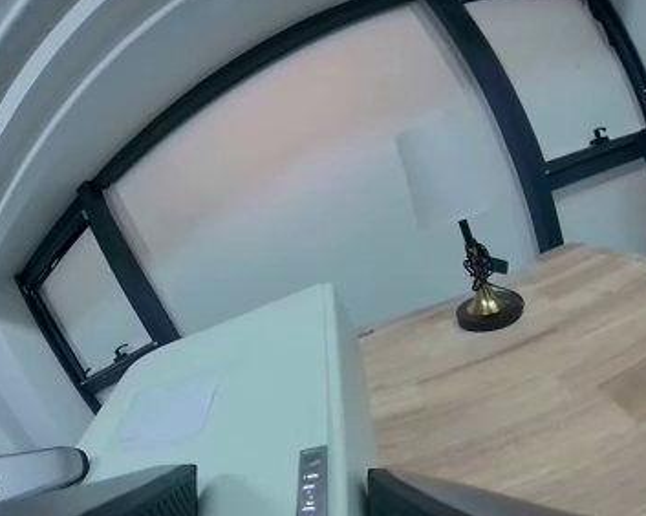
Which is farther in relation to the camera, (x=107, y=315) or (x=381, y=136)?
(x=107, y=315)

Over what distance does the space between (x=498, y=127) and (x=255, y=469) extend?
1.216 meters

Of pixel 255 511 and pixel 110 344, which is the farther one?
pixel 110 344

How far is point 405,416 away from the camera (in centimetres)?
33.3

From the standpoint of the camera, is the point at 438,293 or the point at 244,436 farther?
the point at 438,293

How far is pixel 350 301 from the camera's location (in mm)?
1046

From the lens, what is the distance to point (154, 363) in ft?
0.539

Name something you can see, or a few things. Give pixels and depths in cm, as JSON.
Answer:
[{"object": "folder", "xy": [251, 421], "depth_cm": 9.6}]

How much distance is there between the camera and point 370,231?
101.1 cm

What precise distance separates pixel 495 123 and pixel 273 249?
0.930m

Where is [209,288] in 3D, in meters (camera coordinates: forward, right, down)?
(1.098, -0.473, 0.112)

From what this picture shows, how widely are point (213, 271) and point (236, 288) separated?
0.123 metres

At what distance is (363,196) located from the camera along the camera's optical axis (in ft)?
3.288

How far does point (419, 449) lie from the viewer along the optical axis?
26.5 centimetres

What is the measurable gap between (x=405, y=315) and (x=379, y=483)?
0.652 m

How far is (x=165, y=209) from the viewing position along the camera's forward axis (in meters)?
1.080

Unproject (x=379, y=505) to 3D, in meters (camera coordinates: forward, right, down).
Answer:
(0.061, 0.020, 0.072)

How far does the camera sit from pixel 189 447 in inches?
3.61
